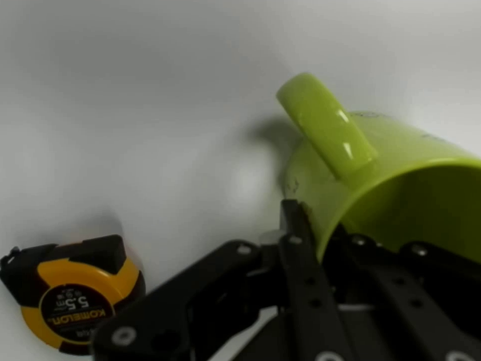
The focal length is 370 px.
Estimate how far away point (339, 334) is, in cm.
7.7
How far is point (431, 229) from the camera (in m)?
0.198
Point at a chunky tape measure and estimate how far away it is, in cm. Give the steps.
Location: (77, 295)
Endpoints: (22, 318), (129, 254)
Size in pixels = sqrt((129 - 22)^2 + (318 - 254)^2) = 125 px
Actual size ≈ 7.3 cm
Distance = focal length * actual size / size in pixels = 370 * 7.3 / 125 = 21.6 cm
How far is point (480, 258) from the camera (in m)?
0.166
